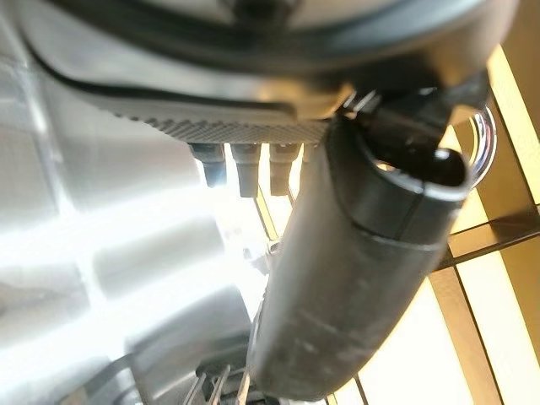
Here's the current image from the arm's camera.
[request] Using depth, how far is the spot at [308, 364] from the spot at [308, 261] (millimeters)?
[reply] Around 35 millimetres
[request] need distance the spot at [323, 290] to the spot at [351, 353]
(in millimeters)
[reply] Around 22 millimetres
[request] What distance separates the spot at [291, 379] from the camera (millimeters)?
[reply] Around 83 millimetres
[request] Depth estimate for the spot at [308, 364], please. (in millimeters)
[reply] Around 76 millimetres
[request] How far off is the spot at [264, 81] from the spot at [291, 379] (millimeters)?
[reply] Around 86 millimetres
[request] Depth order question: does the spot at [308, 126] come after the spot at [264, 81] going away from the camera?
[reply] Yes
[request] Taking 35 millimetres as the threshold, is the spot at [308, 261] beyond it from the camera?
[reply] Yes
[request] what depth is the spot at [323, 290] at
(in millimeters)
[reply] Around 62 millimetres
